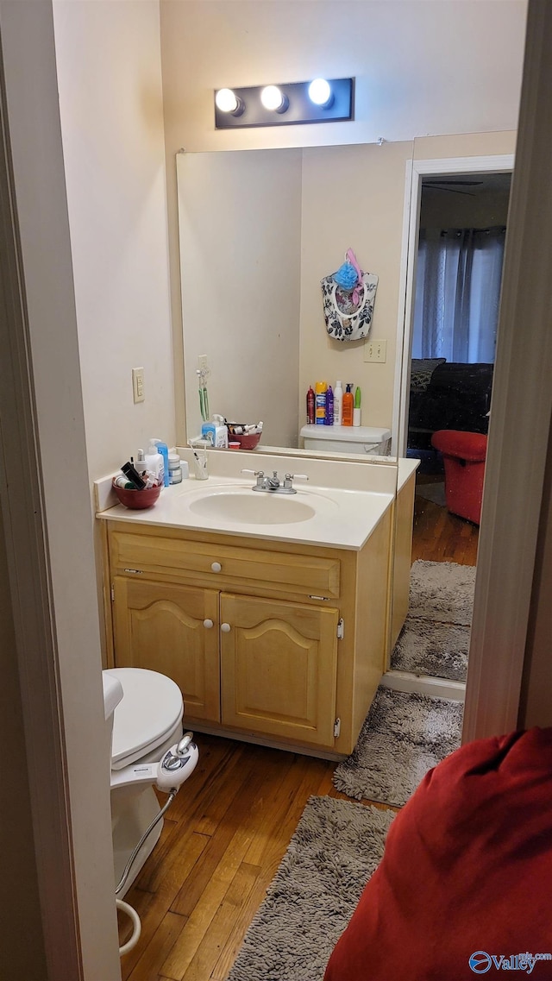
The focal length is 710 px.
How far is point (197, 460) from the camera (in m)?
2.594
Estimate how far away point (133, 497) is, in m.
2.256
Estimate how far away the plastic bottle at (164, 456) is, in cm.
250.4
